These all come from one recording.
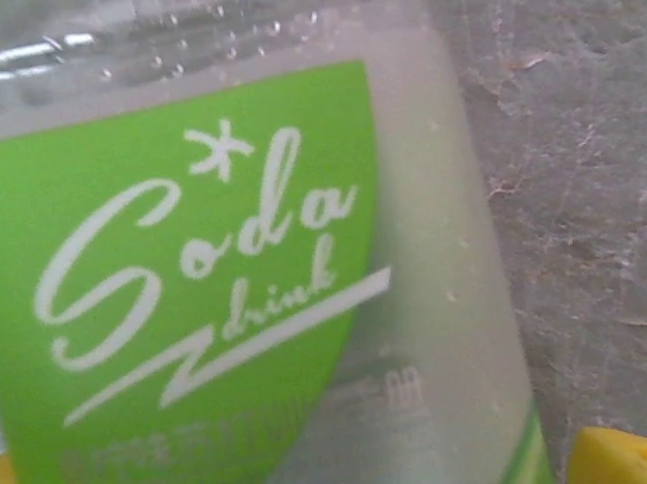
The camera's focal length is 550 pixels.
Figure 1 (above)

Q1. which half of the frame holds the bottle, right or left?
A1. left

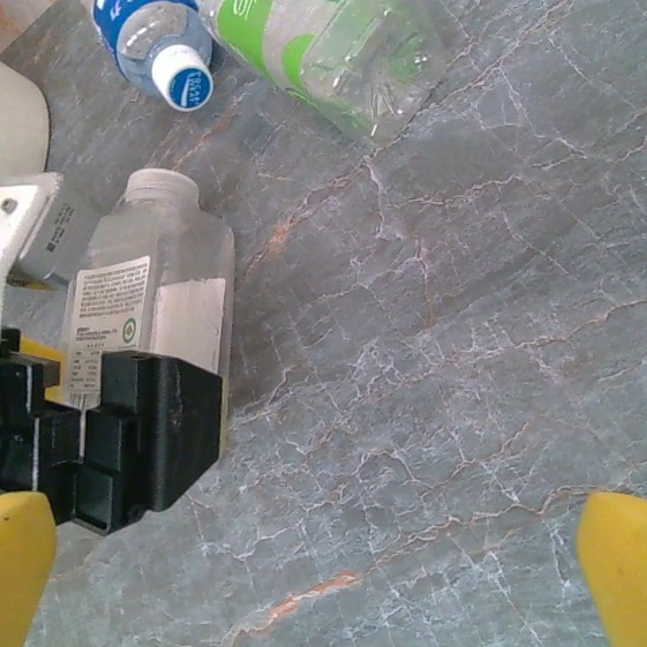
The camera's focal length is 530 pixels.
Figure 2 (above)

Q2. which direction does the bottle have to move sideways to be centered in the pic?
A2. right

